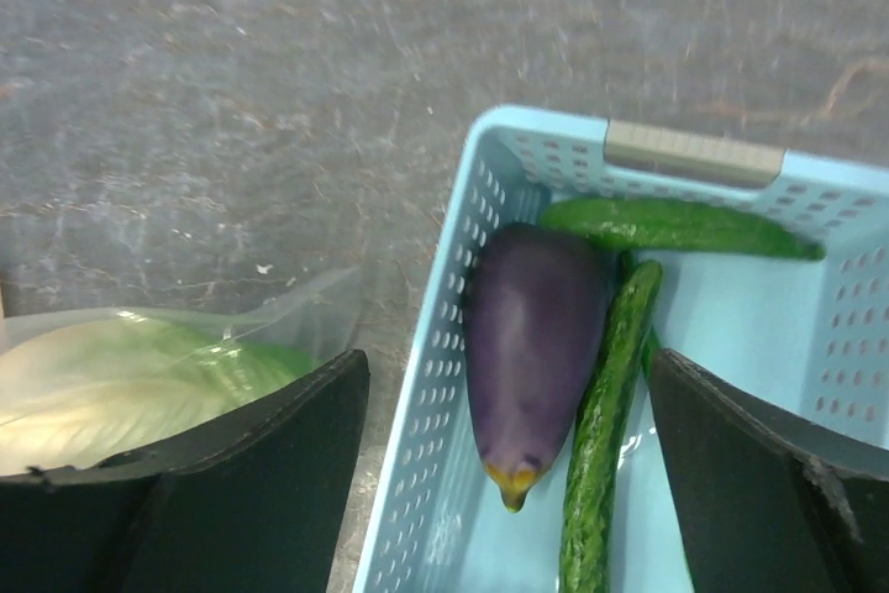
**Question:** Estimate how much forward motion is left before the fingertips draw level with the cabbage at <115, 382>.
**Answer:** 29 mm from the fingertips.

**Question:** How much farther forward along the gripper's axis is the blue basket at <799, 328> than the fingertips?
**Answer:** Roughly 97 mm ahead of the tips.

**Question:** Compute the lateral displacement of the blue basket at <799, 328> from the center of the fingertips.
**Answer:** Looks like 164 mm right.

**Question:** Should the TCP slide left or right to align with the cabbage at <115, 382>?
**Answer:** It's left for the cabbage at <115, 382>.

